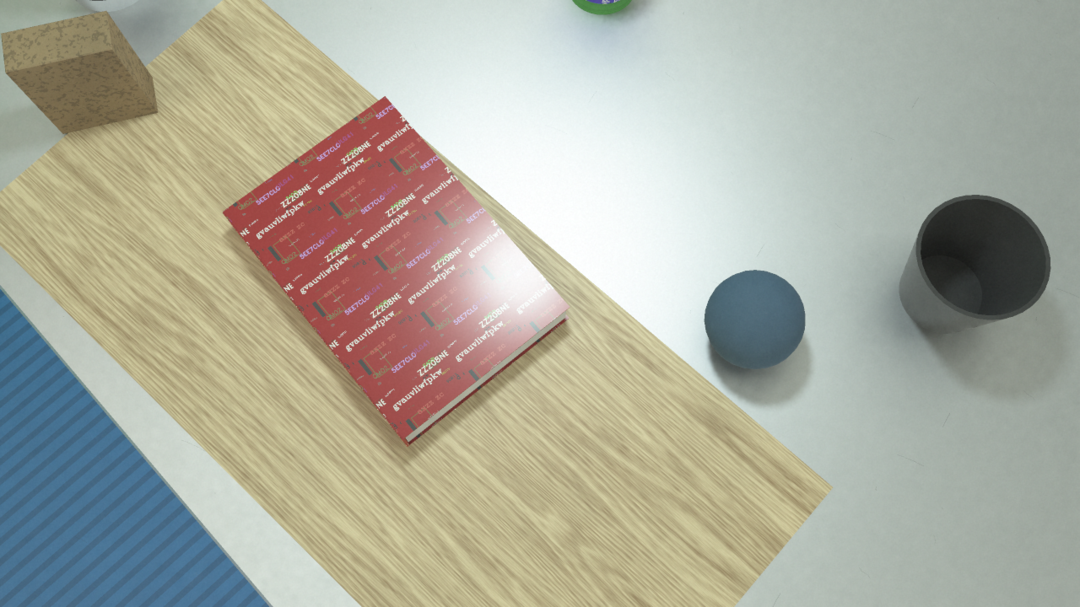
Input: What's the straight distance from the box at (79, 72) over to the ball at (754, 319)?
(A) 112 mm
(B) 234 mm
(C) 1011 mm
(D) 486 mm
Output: (D)
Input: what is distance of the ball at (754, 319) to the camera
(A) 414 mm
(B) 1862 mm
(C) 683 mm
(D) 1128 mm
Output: (C)
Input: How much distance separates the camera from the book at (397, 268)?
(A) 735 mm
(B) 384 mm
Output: (A)
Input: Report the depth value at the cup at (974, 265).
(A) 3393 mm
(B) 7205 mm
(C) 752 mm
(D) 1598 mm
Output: (C)
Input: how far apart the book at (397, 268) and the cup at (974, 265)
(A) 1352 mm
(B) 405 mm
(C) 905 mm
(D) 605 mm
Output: (B)
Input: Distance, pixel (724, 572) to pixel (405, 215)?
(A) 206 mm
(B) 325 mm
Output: (B)
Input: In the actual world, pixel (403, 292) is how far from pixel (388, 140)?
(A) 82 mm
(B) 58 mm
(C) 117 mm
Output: (C)
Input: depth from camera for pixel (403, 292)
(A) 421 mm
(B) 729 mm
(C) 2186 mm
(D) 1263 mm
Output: (B)
